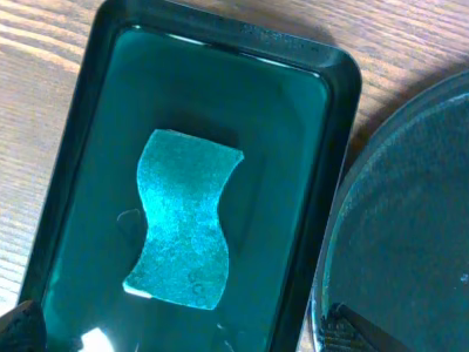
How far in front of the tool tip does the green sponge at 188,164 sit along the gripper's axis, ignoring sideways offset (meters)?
About 0.173 meters along the axis.
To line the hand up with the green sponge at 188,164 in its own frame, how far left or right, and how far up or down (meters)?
Shift 0.003 meters to the right and 0.029 meters down.
